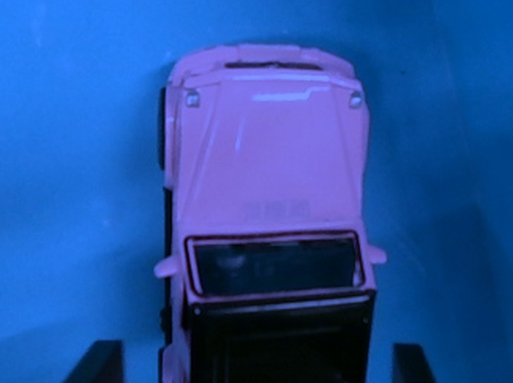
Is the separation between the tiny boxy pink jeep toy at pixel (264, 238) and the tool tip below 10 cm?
yes

